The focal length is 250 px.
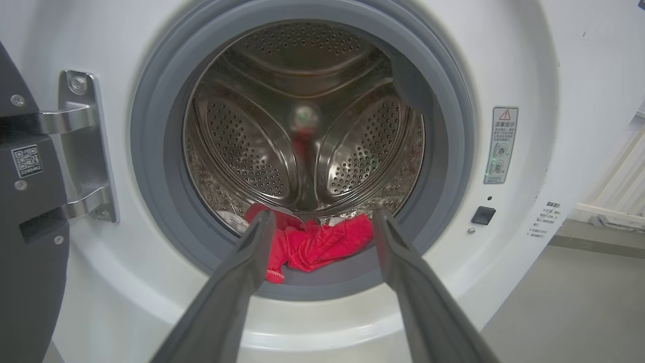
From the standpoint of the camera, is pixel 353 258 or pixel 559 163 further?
pixel 353 258

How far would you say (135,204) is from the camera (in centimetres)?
23.7

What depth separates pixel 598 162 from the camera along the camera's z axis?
235 mm

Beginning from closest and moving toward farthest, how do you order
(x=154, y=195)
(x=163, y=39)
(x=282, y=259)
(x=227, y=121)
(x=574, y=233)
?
(x=163, y=39)
(x=154, y=195)
(x=282, y=259)
(x=227, y=121)
(x=574, y=233)

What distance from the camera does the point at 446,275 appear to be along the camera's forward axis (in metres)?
0.315

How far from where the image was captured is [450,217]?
0.892 ft

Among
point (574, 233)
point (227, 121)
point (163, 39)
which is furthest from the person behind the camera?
point (574, 233)

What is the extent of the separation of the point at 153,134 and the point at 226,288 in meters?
0.199

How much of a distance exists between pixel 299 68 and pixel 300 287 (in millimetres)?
431

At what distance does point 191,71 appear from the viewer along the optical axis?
18.8 cm

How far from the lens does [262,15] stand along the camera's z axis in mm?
174

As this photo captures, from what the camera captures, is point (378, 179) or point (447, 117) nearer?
point (447, 117)

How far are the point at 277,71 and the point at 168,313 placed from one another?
46.9cm

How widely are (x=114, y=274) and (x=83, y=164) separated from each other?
0.419ft

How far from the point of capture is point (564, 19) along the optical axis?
17.5cm

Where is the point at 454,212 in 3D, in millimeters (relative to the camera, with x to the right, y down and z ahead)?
(145, 19, 270)

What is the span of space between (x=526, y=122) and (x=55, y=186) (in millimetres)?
412

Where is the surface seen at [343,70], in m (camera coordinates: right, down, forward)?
(0.041, -0.257, 0.503)

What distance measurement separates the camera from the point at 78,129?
0.191 metres

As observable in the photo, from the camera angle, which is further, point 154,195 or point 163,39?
point 154,195

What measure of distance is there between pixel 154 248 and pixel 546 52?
41.3cm

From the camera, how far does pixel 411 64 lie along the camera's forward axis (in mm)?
218

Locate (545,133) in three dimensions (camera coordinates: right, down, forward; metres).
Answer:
(0.210, -0.058, 0.224)
